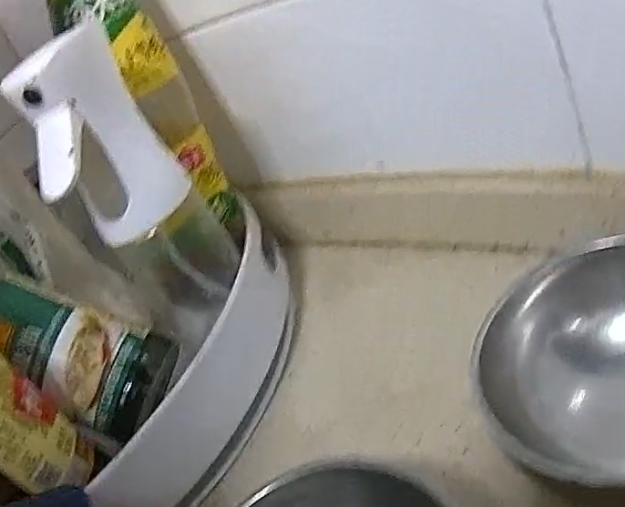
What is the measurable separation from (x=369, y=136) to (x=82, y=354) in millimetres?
196

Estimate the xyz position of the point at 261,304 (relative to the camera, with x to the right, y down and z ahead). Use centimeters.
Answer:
(-2.7, 2.6, 36.1)

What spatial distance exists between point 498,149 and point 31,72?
0.23m

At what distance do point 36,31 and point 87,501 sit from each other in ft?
1.33

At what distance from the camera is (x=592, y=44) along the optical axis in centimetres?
26.9

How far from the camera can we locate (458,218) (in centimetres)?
37.0

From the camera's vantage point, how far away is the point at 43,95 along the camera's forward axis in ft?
0.90

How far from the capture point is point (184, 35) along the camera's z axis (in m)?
0.41

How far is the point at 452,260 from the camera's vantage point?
1.242 feet

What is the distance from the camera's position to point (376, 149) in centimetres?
39.3

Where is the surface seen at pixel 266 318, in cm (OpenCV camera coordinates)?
(-2.5, 3.4, 36.2)

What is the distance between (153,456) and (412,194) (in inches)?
7.75

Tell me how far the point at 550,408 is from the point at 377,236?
202 mm

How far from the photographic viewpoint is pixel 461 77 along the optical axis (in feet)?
1.06

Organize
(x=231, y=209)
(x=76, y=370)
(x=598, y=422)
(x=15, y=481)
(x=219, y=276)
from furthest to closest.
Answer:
1. (x=231, y=209)
2. (x=219, y=276)
3. (x=76, y=370)
4. (x=15, y=481)
5. (x=598, y=422)

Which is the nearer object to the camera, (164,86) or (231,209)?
(164,86)

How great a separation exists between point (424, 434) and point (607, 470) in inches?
3.82

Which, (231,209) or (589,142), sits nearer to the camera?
(589,142)

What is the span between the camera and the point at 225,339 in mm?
327

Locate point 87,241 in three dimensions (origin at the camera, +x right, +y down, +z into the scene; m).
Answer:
(-0.127, -0.012, 0.370)

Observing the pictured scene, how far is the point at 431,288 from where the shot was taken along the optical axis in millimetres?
368

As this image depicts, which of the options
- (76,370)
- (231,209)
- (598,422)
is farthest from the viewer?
(231,209)

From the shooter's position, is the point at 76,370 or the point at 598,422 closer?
the point at 598,422
